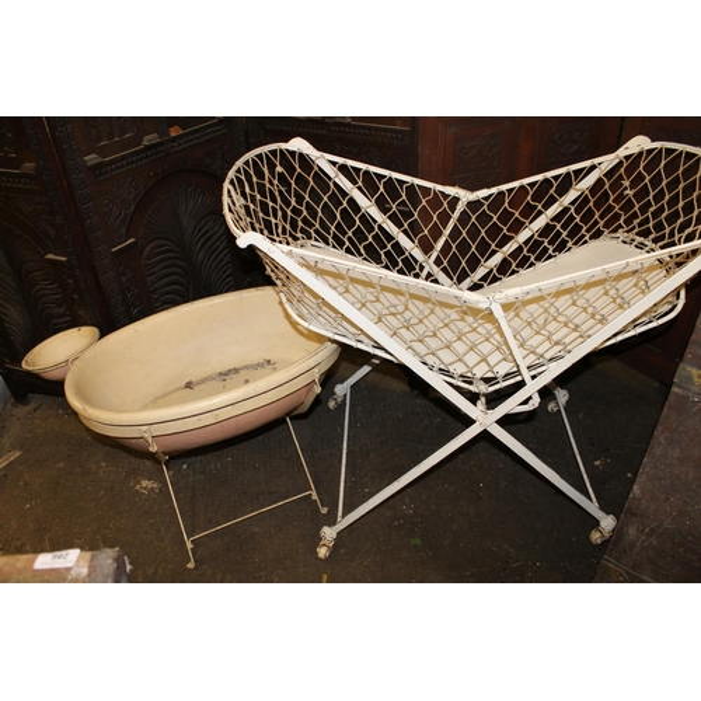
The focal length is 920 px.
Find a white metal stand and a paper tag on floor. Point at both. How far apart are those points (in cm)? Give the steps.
White metal stand: at (241, 518), depth ~ 229.5 cm
Paper tag on floor: at (56, 560), depth ~ 153.5 cm
Difference in the image plane ~ 22.9 cm
Depth difference = 229.5 - 153.5 = 76.0 cm
Total distance = sqrt(difference in the image plane**2 + depth difference**2) = sqrt(22.9**2 + 76.0**2) = 79.4 cm
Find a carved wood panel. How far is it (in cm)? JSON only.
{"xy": [154, 208], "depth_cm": 244.5}
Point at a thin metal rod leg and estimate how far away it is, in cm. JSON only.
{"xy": [344, 457], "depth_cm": 233.8}
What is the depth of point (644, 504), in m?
1.944
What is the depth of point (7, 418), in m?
2.683
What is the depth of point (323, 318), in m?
2.027
